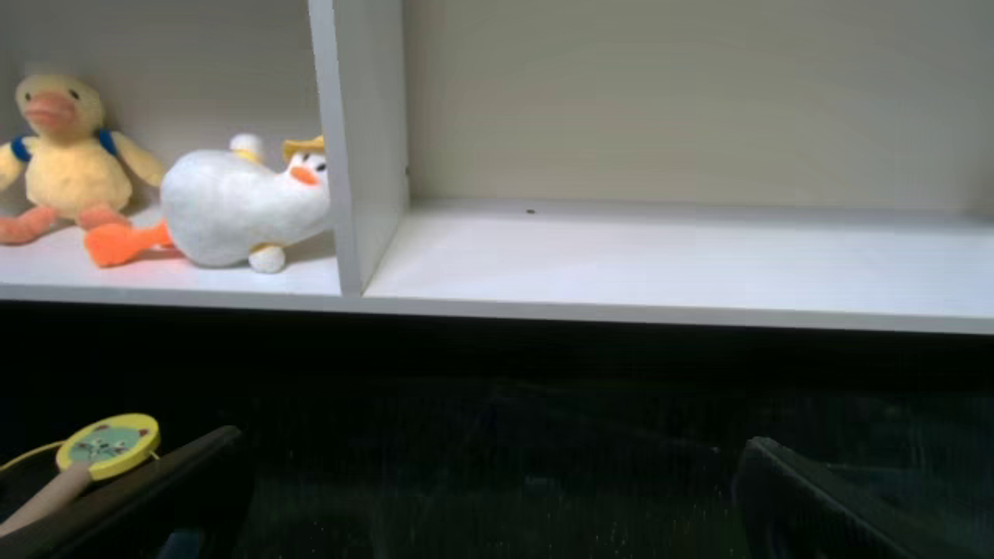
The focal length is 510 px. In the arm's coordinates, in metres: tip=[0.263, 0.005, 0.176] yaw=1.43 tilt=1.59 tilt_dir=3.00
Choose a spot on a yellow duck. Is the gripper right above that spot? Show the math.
Yellow duck: at (78, 180)
Going straight down, the gripper lands: below the picture
Offset right in the picture ≈ -0.317 m
Offset up in the picture ≈ 0.288 m
Picture right, in the arm's axes = (cos(yaw), sin(yaw)) = (cos(1.43), sin(1.43)) = (0.140, 0.990)
Picture up, in the arm's axes = (-sin(yaw), cos(yaw)) = (-0.990, 0.140)
Move = offset right * picture right + offset up * picture up = -0.317 * (0.140, 0.990) + 0.288 * (-0.990, 0.140) = (-0.330, -0.274) m
New position = tip + move = (0.263, 0.005) + (-0.330, -0.274) = (-0.067, -0.269) m
Length of the move = sqrt((-0.330)^2 + (-0.274)^2) = 0.429 m
Lined up (within 0.02 m)? 0.429 >= 0.02, so no
